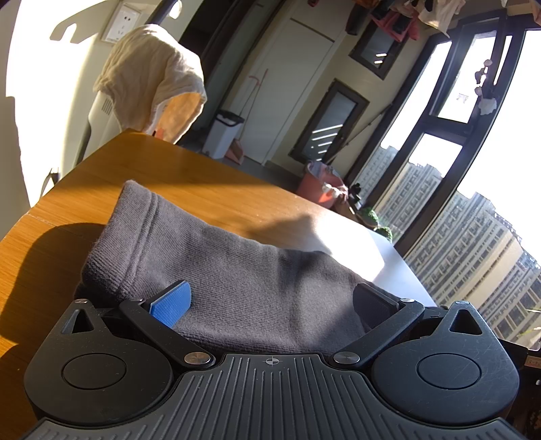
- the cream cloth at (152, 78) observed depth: 12.6in.
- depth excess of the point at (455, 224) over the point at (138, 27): 33.7in.
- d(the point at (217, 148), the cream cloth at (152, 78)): 68.8in.
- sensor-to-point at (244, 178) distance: 16.1in.
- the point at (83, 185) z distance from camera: 7.4in.
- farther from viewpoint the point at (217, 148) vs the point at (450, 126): The point at (217, 148).
